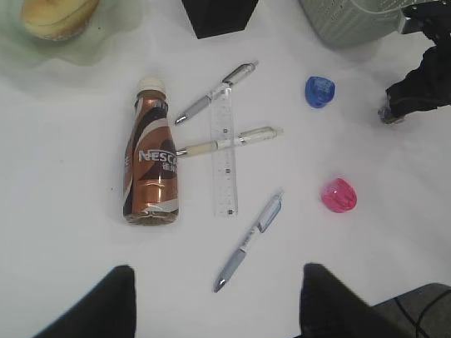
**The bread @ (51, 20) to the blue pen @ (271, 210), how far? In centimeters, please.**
31.8 centimeters

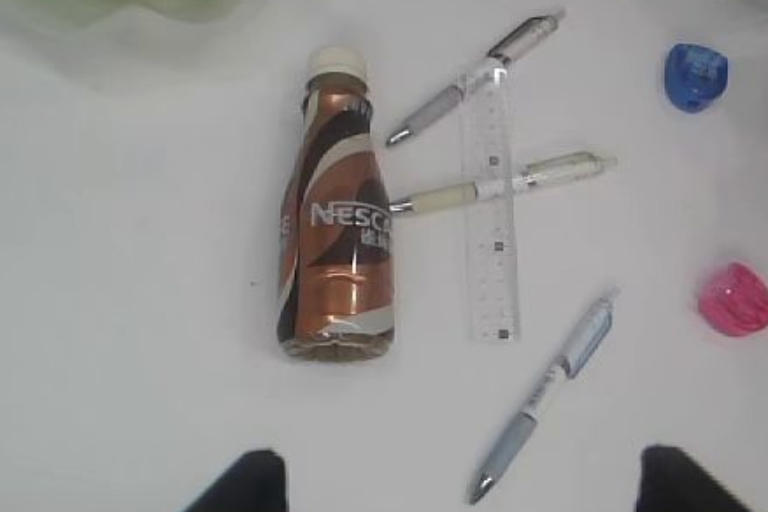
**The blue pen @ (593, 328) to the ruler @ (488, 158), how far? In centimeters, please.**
11.5 centimeters

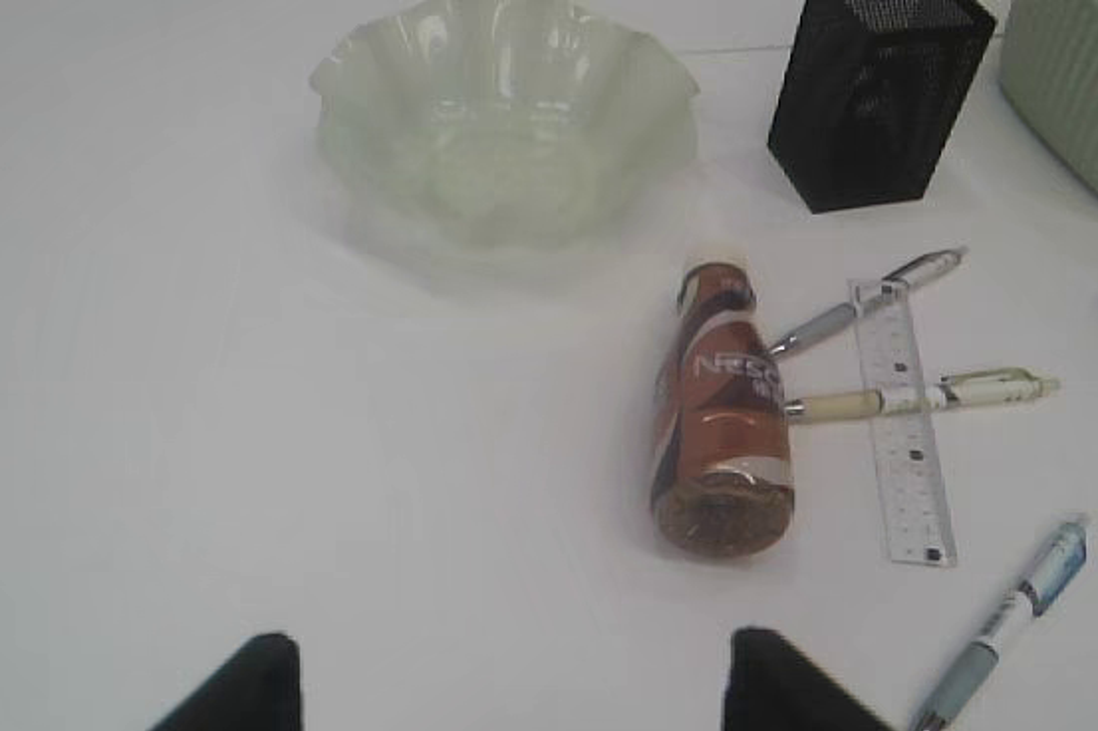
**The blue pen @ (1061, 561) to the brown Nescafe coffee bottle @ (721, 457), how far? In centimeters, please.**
15.7 centimeters

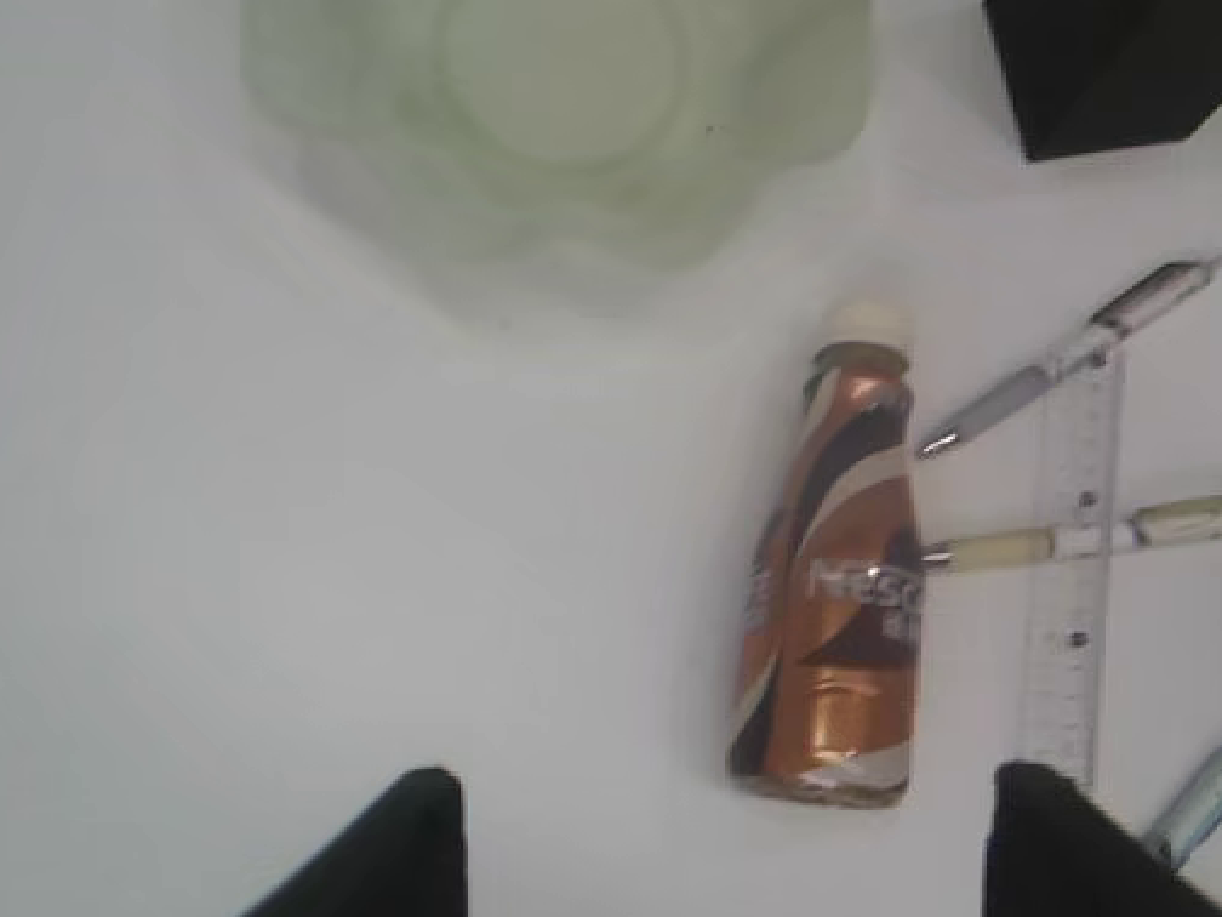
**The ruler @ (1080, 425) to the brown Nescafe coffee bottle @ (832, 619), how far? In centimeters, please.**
14.6 centimeters

